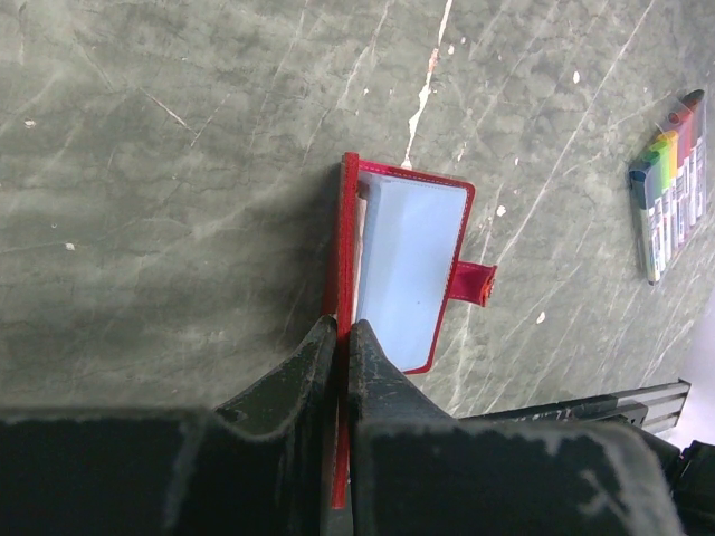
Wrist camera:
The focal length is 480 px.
[request] distance from camera to point (339,388), in cm? Number only.
[reply] 12.0
[request] Tell me the distance from the viewpoint to point (521,259). I need it in cm. Number only.
[reply] 30.4
[request] Report the depth value at point (299,377). I need it in cm. Number only.
[reply] 9.7
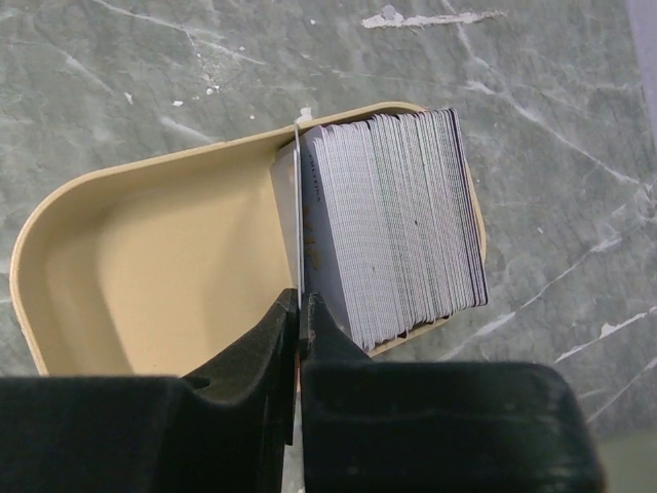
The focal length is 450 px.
[request] distance from camera to point (194,48), in cm? Number only.
[reply] 20.5
[request] Tell me the distance from the viewpoint to point (233,192). I need it in cm. Number only.
[reply] 20.6
[request] Report the depth value at point (634,396). I need it in cm. Number only.
[reply] 32.2
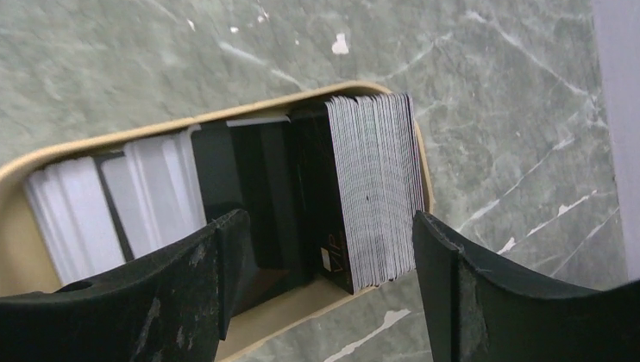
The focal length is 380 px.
[request] distance from camera to point (531,256), in cm? Number only.
[reply] 30.7
[request] Tell me the distance from the viewpoint to point (53,155). I need it in cm. Number only.
[reply] 14.0
[request] Report the depth value at point (447,243). I need it in cm. Number only.
[reply] 10.0
